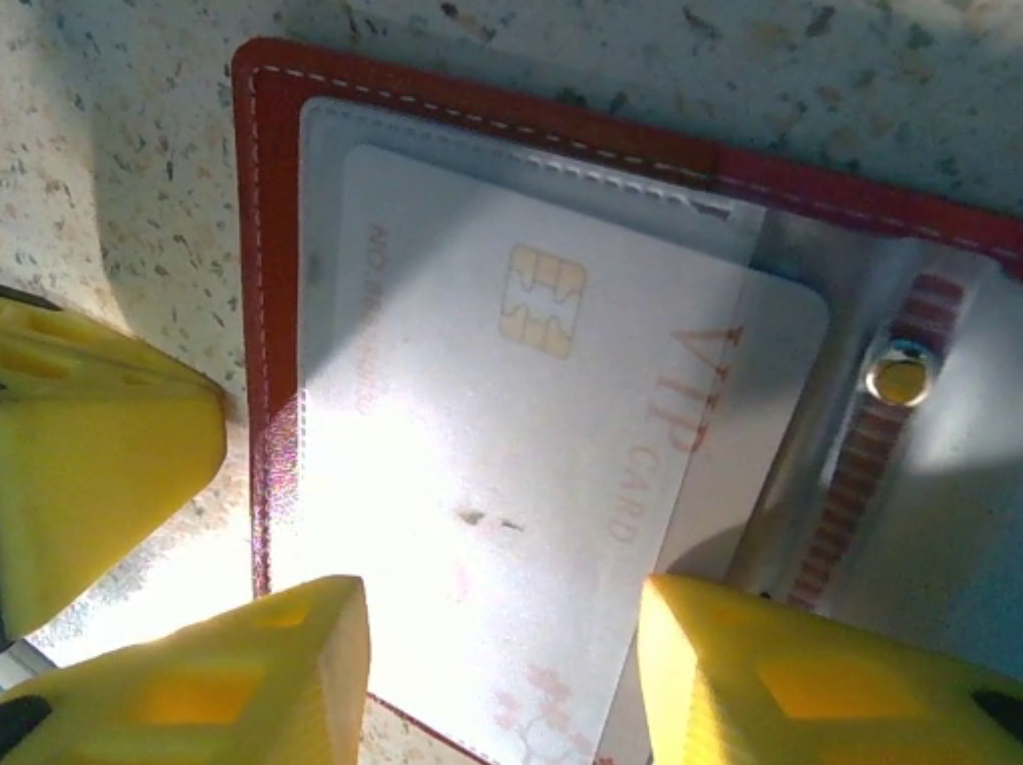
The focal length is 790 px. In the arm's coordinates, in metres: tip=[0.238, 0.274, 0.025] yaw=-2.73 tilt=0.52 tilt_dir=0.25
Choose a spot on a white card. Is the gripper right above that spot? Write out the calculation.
White card: at (529, 498)
Spot straight below the gripper: (535, 573)
Offset right in the picture ≈ -0.001 m
Offset up in the picture ≈ 0.011 m
Picture right, in the arm's axes = (cos(yaw), sin(yaw)) = (cos(-2.73), sin(-2.73)) = (-0.916, -0.400)
Picture up, in the arm's axes = (-sin(yaw), cos(yaw)) = (0.400, -0.916)
Move = offset right * picture right + offset up * picture up = -0.001 * (-0.916, -0.400) + 0.011 * (0.400, -0.916) = (0.005, -0.010) m
New position = tip + move = (0.238, 0.274) + (0.005, -0.010) = (0.243, 0.264) m
Length of the move = sqrt(0.005^2 + (-0.010)^2) = 0.011 m
Lined up (within 0.02 m)? 0.011 < 0.02, so yes
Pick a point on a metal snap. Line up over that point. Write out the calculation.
Metal snap: at (891, 372)
Spot straight below the gripper: (535, 573)
Offset right in the picture ≈ 0.035 m
Offset up in the picture ≈ 0.035 m
Picture right, in the arm's axes = (cos(yaw), sin(yaw)) = (cos(-2.73), sin(-2.73)) = (-0.916, -0.400)
Picture up, in the arm's axes = (-sin(yaw), cos(yaw)) = (0.400, -0.916)
Move = offset right * picture right + offset up * picture up = 0.035 * (-0.916, -0.400) + 0.035 * (0.400, -0.916) = (-0.018, -0.046) m
New position = tip + move = (0.238, 0.274) + (-0.018, -0.046) = (0.220, 0.228) m
Length of the move = sqrt((-0.018)^2 + (-0.046)^2) = 0.049 m
Lined up before moving (within 0.02 m)? 0.049 >= 0.02, so no
